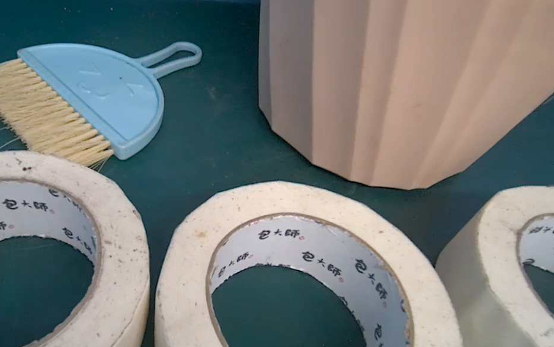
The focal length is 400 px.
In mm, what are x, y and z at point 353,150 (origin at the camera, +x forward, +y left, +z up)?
(225, -38, 10)

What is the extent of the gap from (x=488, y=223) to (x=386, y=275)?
0.183 feet

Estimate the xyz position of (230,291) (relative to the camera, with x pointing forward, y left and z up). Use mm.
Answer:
(177, 22, -51)

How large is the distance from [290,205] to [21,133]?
15.1 centimetres

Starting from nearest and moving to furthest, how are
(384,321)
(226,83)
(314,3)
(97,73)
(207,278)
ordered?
(207,278), (384,321), (314,3), (97,73), (226,83)

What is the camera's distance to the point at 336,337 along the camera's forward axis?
0.577 feet

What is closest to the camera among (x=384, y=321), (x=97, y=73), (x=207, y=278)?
(x=207, y=278)

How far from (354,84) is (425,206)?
8.2 cm

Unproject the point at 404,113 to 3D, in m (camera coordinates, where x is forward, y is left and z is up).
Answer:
(0.207, -0.057, 0.025)

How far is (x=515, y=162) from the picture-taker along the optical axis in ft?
0.94

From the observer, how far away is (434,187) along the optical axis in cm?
25.2

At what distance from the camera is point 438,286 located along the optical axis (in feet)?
0.53

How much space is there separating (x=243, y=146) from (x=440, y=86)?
10.3cm

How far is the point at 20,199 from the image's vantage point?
152mm

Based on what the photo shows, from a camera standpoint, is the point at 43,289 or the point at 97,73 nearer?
the point at 43,289

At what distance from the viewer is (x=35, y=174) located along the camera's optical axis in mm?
149

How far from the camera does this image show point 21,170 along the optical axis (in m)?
0.15

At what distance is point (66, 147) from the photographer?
20.1 cm

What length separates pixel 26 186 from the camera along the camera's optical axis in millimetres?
148

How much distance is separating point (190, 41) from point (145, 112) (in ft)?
0.31

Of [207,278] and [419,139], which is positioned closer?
[207,278]

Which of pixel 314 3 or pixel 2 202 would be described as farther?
pixel 314 3

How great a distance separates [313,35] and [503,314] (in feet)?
0.44
